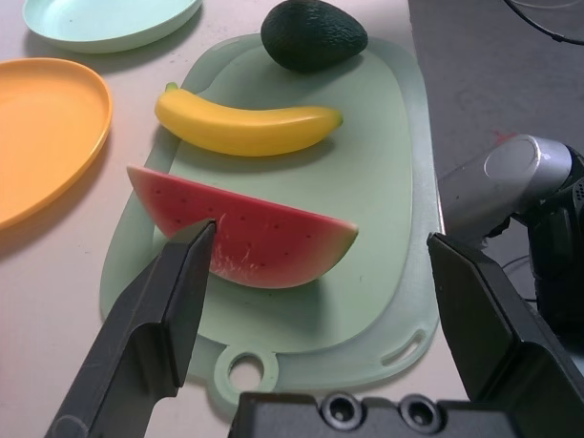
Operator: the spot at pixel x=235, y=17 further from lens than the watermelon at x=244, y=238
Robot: Yep
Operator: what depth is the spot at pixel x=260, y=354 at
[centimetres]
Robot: 18.9cm
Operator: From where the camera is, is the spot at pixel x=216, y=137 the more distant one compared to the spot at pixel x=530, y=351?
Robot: Yep
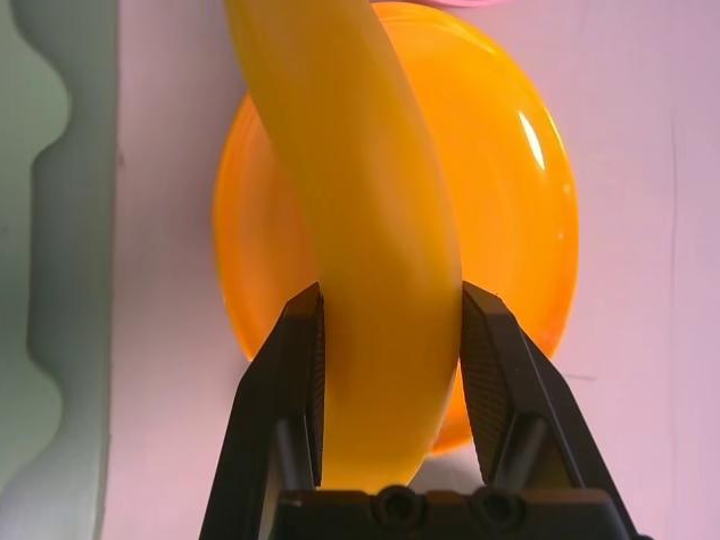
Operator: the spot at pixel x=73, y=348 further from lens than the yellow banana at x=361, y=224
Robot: Yep
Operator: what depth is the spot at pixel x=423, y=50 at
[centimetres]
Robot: 20.0cm
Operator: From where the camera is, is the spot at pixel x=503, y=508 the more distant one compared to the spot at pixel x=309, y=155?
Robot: Nope
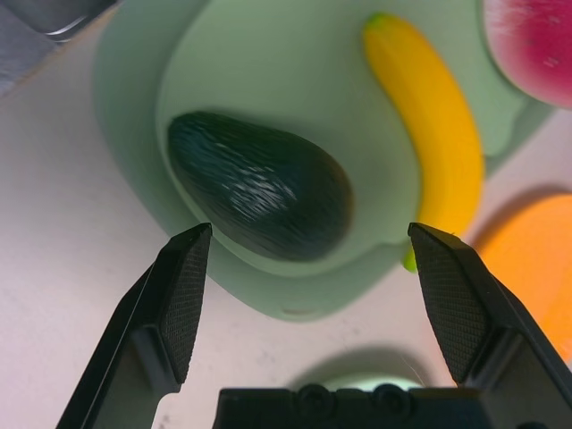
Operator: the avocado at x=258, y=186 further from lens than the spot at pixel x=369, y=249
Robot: Nope
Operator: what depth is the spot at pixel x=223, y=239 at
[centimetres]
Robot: 19.3cm
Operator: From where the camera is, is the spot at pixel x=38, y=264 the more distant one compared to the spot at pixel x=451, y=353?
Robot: Yep
